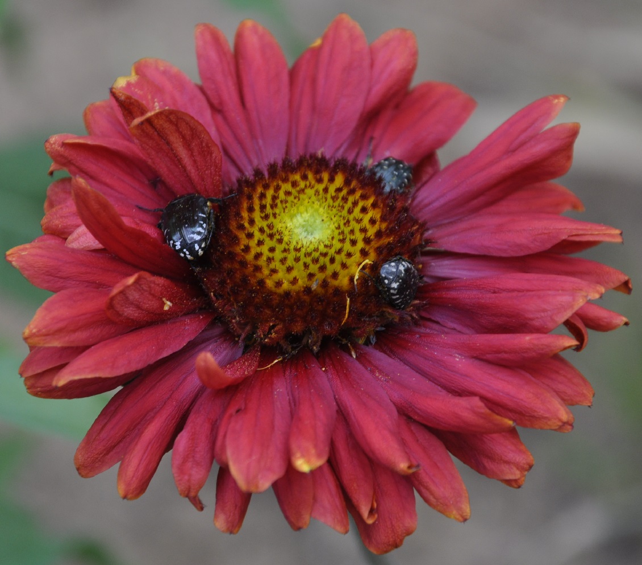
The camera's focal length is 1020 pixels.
Question: Planning a pinch grasp on the red flower at (312, 281): how wide is it?
(1) 0.021 m
(2) 0.172 m
(3) 0.085 m
(4) 0.042 m
Answer: (3)

Question: What's the minimum gripper opening that fits around the curled petal at (257, 430), in m?
Answer: 0.008 m

Question: Before I pick it up, is the flower center disc wider than 0.02 m?
(1) Yes
(2) No
Answer: (1)

Question: What would the red petal at (526, 264) measure tip to tip?
(1) 0.019 m
(2) 0.030 m
(3) 0.012 m
Answer: (2)

Question: Estimate the real-world distance between the curled petal at (257, 430) and the black insect at (188, 224).
(1) 0.031 m
(2) 0.058 m
(3) 0.017 m
(4) 0.009 m
Answer: (1)

